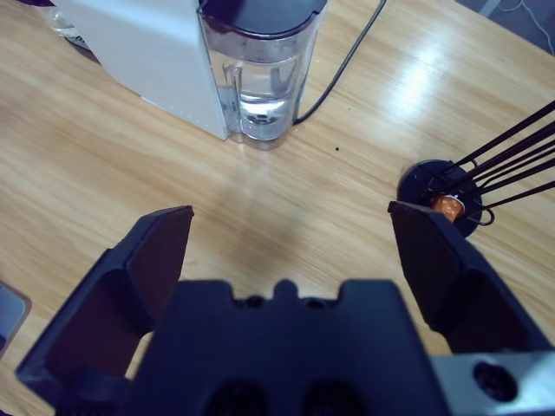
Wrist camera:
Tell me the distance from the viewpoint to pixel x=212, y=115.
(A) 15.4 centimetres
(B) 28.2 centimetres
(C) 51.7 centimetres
B
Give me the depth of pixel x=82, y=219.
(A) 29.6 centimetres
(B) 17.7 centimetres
A
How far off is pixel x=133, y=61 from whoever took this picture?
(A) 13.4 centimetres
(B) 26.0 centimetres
B
